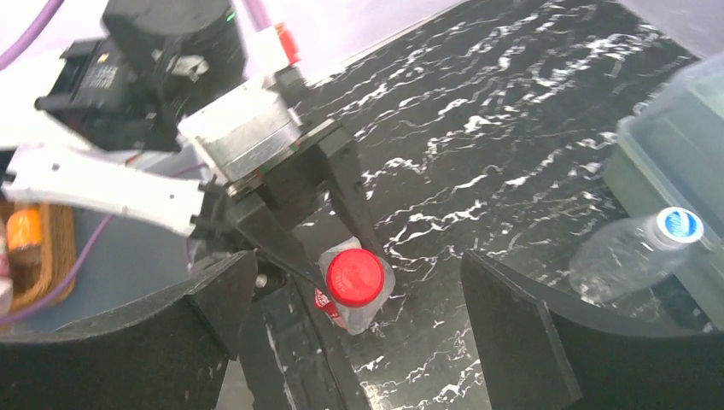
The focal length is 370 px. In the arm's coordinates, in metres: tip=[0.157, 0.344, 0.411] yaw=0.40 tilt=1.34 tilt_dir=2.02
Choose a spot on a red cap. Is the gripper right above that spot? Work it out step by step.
Red cap: at (355, 273)
Going straight down, the gripper lands at: (379, 288)
Offset right in the image ≈ -0.012 m
Offset up in the image ≈ 0.008 m
Image right, in the arm's axes = (cos(yaw), sin(yaw)) = (cos(0.40), sin(0.40)) = (0.921, 0.389)
Image up, in the arm's axes = (-sin(yaw), cos(yaw)) = (-0.389, 0.921)
Move = offset right × image right + offset up × image up = -0.012 × (0.921, 0.389) + 0.008 × (-0.389, 0.921) = (-0.014, 0.003) m
New position = tip + move = (0.157, 0.344) + (-0.014, 0.003) = (0.143, 0.347) m
Length of the move = √((-0.014)² + 0.003²) = 0.014 m
Lined up (within 0.02 m)? 0.014 < 0.02, so yes
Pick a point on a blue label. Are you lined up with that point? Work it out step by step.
Blue label: at (680, 222)
Going straight down, the gripper lands at: (379, 288)
Offset right in the image ≈ 0.228 m
Offset up in the image ≈ 0.069 m
Image right, in the arm's axes = (cos(yaw), sin(yaw)) = (cos(0.40), sin(0.40)) = (0.921, 0.389)
Image up, in the arm's axes = (-sin(yaw), cos(yaw)) = (-0.389, 0.921)
Move = offset right × image right + offset up × image up = 0.228 × (0.921, 0.389) + 0.069 × (-0.389, 0.921) = (0.183, 0.152) m
New position = tip + move = (0.157, 0.344) + (0.183, 0.152) = (0.340, 0.496) m
Length of the move = √(0.183² + 0.152²) = 0.238 m
Lined up (within 0.02 m)? 0.238 ≥ 0.02, so no
